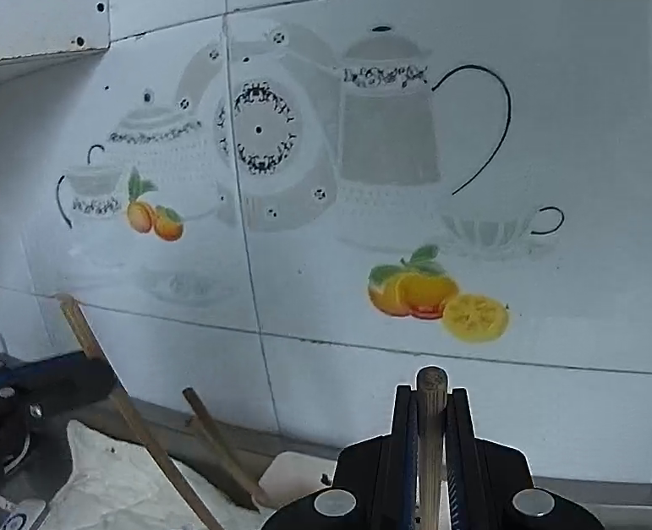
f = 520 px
From where this photo was taken, how far away is the spot at pixel (163, 525)? [cm] A rough figure will do. -> ~49 cm
please estimate depth for the spot at pixel (10, 126)
[cm] A rough figure will do. -> ~48 cm
Compute the depth of the spot at pixel (182, 216) in camera coordinates. [cm] A rough figure will do. -> ~42 cm
Depth of the spot at pixel (231, 316) from the viewer? [cm] A rough figure will do. -> ~43 cm
What distance separates the spot at pixel (182, 216) from the spot at pixel (271, 73)? [cm] A rough figure will do. -> ~14 cm
